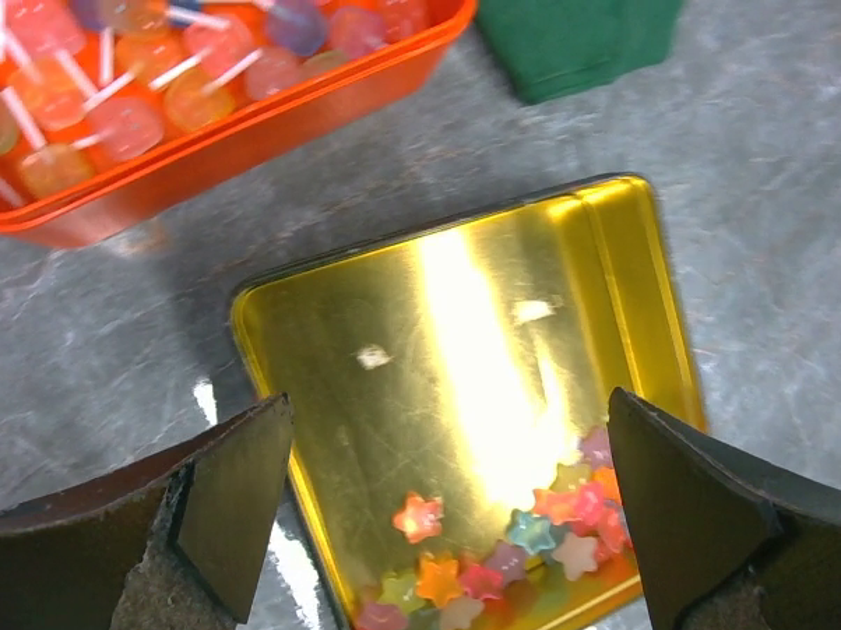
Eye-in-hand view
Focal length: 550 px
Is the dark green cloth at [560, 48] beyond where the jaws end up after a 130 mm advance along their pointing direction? yes
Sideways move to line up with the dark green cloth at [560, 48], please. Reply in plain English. The sideways correction needed to align the end effector with the dark green cloth at [560, 48] is 1.9 in to the right.
